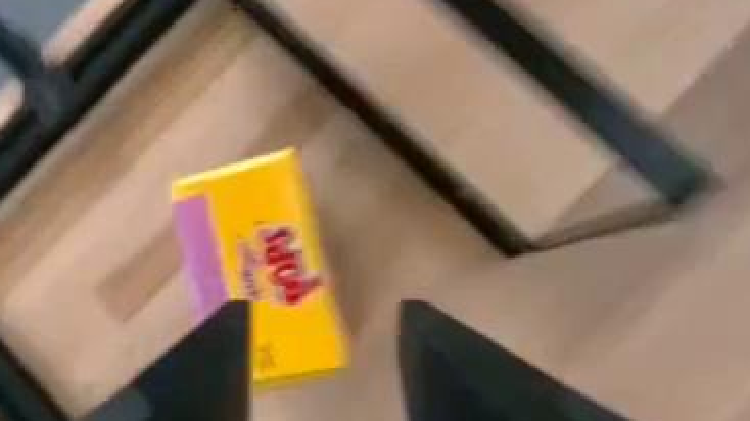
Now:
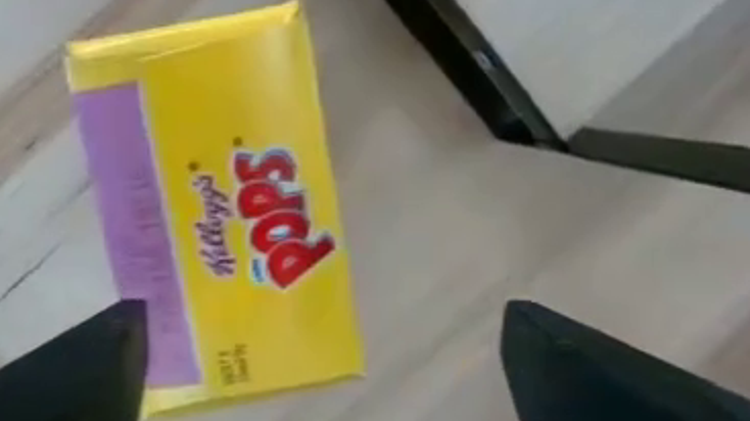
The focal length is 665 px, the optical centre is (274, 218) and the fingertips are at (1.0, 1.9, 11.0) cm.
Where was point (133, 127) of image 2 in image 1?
[207, 221]
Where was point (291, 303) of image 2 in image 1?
[296, 317]
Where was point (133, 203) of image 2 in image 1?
[205, 261]
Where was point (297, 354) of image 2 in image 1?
[302, 351]
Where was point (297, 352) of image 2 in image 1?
[302, 349]
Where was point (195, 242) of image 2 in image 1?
[239, 280]
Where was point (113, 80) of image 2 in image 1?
[192, 193]
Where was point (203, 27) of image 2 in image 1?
[243, 168]
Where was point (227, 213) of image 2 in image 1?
[257, 263]
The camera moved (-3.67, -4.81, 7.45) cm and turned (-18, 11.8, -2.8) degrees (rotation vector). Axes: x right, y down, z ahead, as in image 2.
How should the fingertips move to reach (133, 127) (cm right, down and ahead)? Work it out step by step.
Same point in image 1: (207, 221)
Lens distortion: small
Without the rotation = (207, 221) rotated by (18, -11.8, 2.8) degrees = (61, -8)
Disparity in y = -8 − 127 = -135 px
Pixels from centre = -8 − 218 = -226 px
Depth = (focal length × move down − pixels from centre × move ahead) ÷ disparity = (665 × (-4.81) − (-226) × 7.45) ÷ (-135) = (-3198.65 − (-1683.7)) ÷ (-135) = -1514.95 ÷ (-135) = 11.2 cm
Right of the camera = (x − centre x) × depth ÷ focal length = (133 − 274) × 11.2 ÷ 665 = -2.4 cm
Down from the camera = (y − centre y) × depth ÷ focal length = (127 − 218) × 11.2 ÷ 665 = -1.5 cm
Offset = (right, down, depth) − fingertips = (-2.4, -1.5, 11.2) − (1.0, 1.9, 11.0) = (-3.4, -3.4, 0.2) cm
Between the fingers? no
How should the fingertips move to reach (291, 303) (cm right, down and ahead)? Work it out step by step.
Same point in image 1: (296, 317)
Lens distortion: small
Without the rotation = (296, 317) rotated by (18, -11.8, 2.8) degrees = (157, 103)
Disparity in y = 103 − 303 = -200 px
Pixels from centre = 103 − 218 = -115 px
Depth = (focal length × move down − pixels from centre × move ahead) ÷ disparity = (665 × (-4.81) − (-115) × 7.45) ÷ (-200) = (-3198.65 − (-856.75)) ÷ (-200) = -2341.9 ÷ (-200) = 11.7 cm
Right of the camera = (x − centre x) × depth ÷ focal length = (291 − 274) × 11.7 ÷ 665 = 0.3 cm
Down from the camera = (y − centre y) × depth ÷ focal length = (303 − 218) × 11.7 ÷ 665 = 1.5 cm
Offset = (right, down, depth) − fingertips = (0.3, 1.5, 11.7) − (1.0, 1.9, 11.0) = (-0.7, -0.4, 0.7) cm
Between the fingers? maybe
